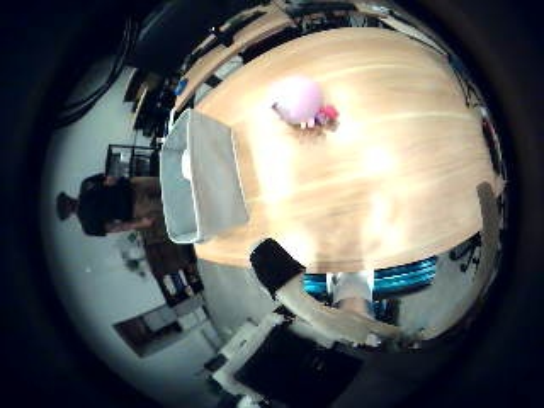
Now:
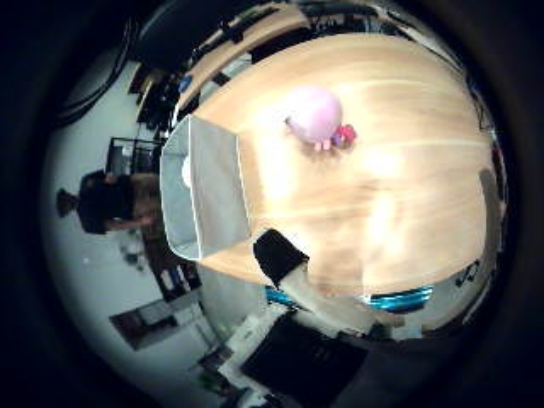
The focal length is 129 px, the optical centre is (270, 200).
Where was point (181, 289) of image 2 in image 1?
[184, 294]
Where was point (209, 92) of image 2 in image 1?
[203, 93]
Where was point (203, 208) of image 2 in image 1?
[200, 189]
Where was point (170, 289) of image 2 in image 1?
[173, 294]
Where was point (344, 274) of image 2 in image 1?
[341, 250]
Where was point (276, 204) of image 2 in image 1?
[270, 186]
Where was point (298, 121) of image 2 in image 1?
[283, 105]
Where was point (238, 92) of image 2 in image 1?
[231, 89]
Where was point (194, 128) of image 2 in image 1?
[192, 120]
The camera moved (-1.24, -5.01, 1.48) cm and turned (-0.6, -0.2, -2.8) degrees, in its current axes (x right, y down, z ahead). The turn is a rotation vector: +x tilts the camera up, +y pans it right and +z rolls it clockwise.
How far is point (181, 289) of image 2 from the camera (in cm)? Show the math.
Match in image 1: (184, 294)
Lens distortion: too large to triangulate
Depth ~ 176.3 cm
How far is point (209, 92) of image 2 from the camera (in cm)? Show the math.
Match in image 1: (203, 93)
Lens distortion: too large to triangulate
Depth ~ 166.7 cm
